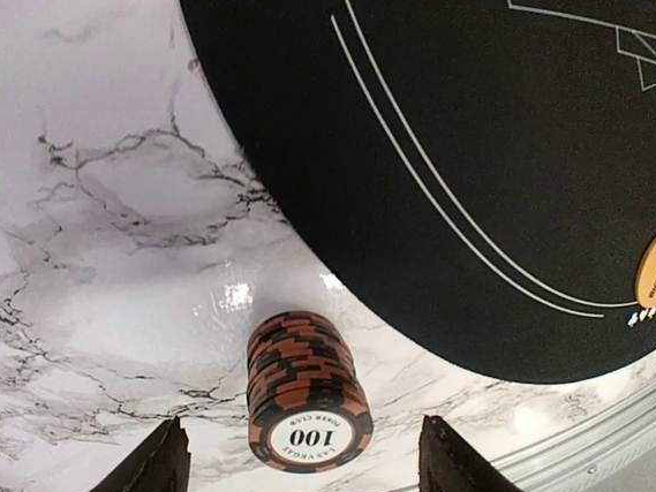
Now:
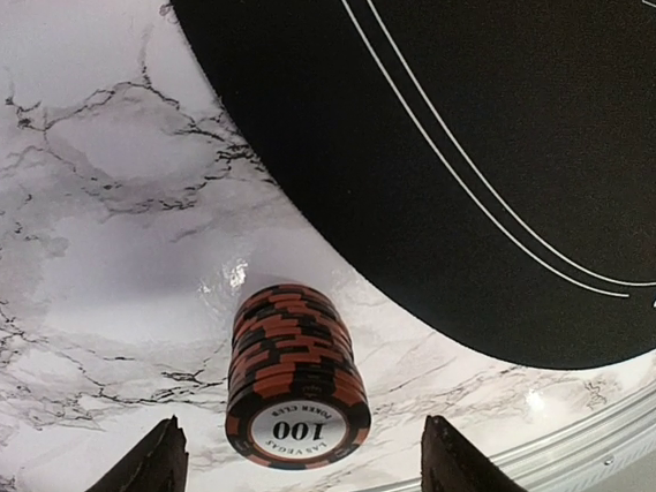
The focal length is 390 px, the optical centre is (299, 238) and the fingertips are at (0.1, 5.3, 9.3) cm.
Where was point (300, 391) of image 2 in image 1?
[314, 403]
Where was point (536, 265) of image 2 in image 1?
[517, 292]
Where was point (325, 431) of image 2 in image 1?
[334, 437]
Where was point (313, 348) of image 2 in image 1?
[324, 367]
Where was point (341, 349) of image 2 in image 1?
[346, 367]
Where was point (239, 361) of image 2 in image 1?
[258, 378]
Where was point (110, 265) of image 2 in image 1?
[135, 293]
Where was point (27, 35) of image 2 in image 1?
[60, 78]
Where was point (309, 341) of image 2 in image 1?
[320, 361]
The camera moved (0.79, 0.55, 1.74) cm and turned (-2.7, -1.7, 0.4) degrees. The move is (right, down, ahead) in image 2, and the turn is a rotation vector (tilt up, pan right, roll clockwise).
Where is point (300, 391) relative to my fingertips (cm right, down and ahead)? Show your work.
In image 1: (314, 403)
Lens distortion: too large to triangulate
Depth by eye ~ 9.0 cm
Right of the camera ~ 0.0 cm
Down from the camera ~ 3.7 cm
From the fingertips = (right, down, depth) - fingertips = (0.0, 3.7, 9.0) - (0.1, 5.3, 9.3) = (-0.1, -1.6, -0.3) cm
Between the fingers? maybe
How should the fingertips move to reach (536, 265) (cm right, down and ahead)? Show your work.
In image 1: (517, 292)
Lens distortion: too large to triangulate
Depth by eye ~ 13.5 cm
Right of the camera ~ 9.4 cm
Down from the camera ~ 1.1 cm
From the fingertips = (right, down, depth) - fingertips = (9.4, 1.1, 13.5) - (0.1, 5.3, 9.3) = (9.3, -4.2, 4.2) cm
Between the fingers? no
